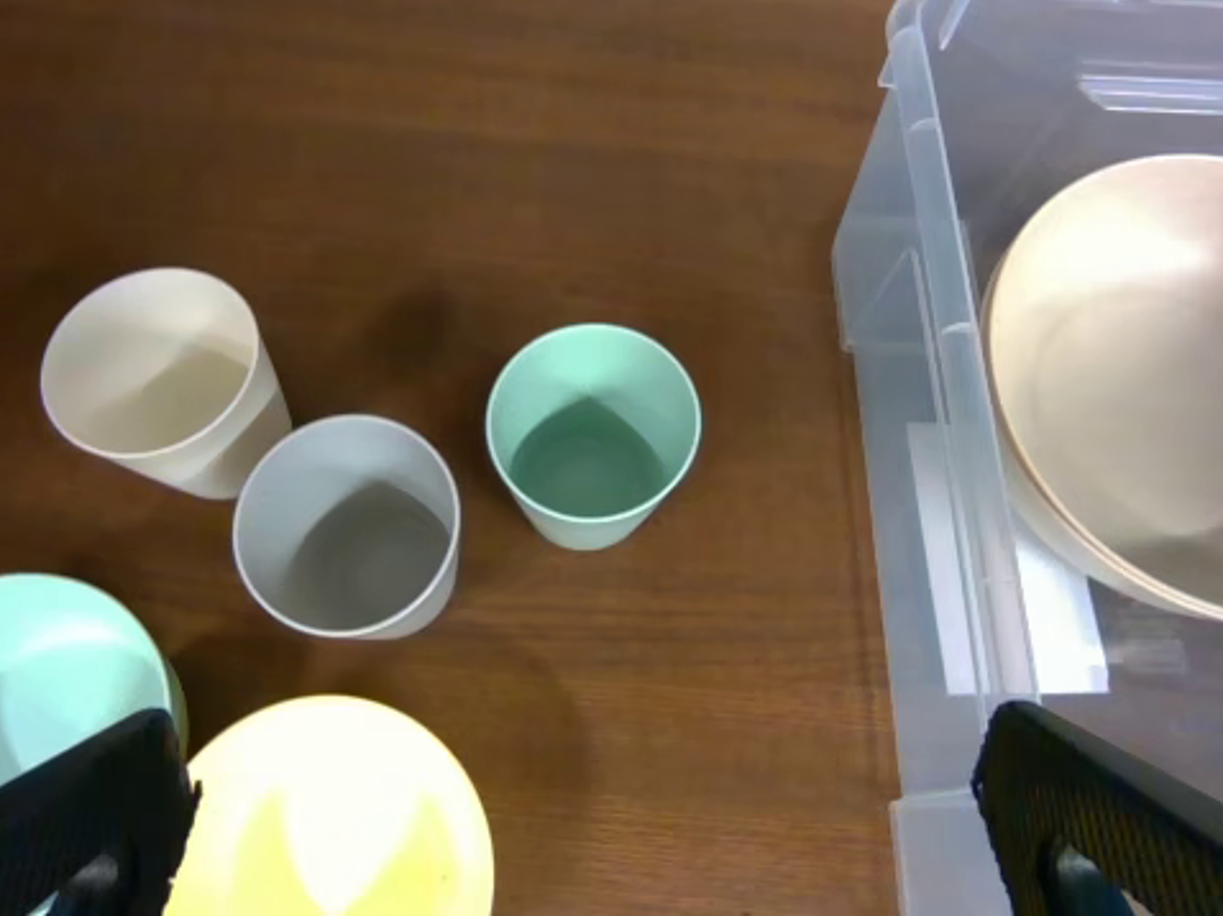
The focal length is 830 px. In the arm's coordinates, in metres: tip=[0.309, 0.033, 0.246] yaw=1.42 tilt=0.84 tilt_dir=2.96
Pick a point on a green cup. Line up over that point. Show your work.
Green cup: at (594, 402)
Going straight down, the gripper lands at: (568, 782)
Error right in the picture ≈ 0.009 m
Error up in the picture ≈ 0.154 m
Picture right, in the arm's axes = (cos(yaw), sin(yaw)) = (cos(1.42), sin(1.42)) = (0.150, 0.989)
Picture up, in the arm's axes = (-sin(yaw), cos(yaw)) = (-0.989, 0.150)
Move = error right × picture right + error up × picture up = 0.009 × (0.150, 0.989) + 0.154 × (-0.989, 0.150) = (-0.151, 0.032) m
Target = tip + move = (0.309, 0.033) + (-0.151, 0.032) = (0.158, 0.065) m
Distance to move = √((-0.151)² + 0.032²) = 0.154 m
Already lined up (within 0.02 m)? 0.154 ≥ 0.02, so no
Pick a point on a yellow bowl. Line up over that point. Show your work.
Yellow bowl: at (339, 825)
Going straight down, the gripper lands at: (568, 782)
Error right in the picture ≈ -0.090 m
Error up in the picture ≈ -0.017 m
Picture right, in the arm's axes = (cos(yaw), sin(yaw)) = (cos(1.42), sin(1.42)) = (0.150, 0.989)
Picture up, in the arm's axes = (-sin(yaw), cos(yaw)) = (-0.989, 0.150)
Move = error right × picture right + error up × picture up = -0.090 × (0.150, 0.989) + (-0.017) × (-0.989, 0.150) = (0.003, -0.092) m
Target = tip + move = (0.309, 0.033) + (0.003, -0.092) = (0.312, -0.059) m
Distance to move = √(0.003² + (-0.092)²) = 0.092 m
Already lined up (within 0.02 m)? 0.092 ≥ 0.02, so no
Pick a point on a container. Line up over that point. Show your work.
Container: at (1047, 88)
Going straight down, the gripper lands at: (568, 782)
Error right in the picture ≈ 0.198 m
Error up in the picture ≈ 0.273 m
Picture right, in the arm's axes = (cos(yaw), sin(yaw)) = (cos(1.42), sin(1.42)) = (0.150, 0.989)
Picture up, in the arm's axes = (-sin(yaw), cos(yaw)) = (-0.989, 0.150)
Move = error right × picture right + error up × picture up = 0.198 × (0.150, 0.989) + 0.273 × (-0.989, 0.150) = (-0.240, 0.237) m
Target = tip + move = (0.309, 0.033) + (-0.240, 0.237) = (0.069, 0.270) m
Distance to move = √((-0.240)² + 0.237²) = 0.337 m
Already lined up (within 0.02 m)? 0.337 ≥ 0.02, so no
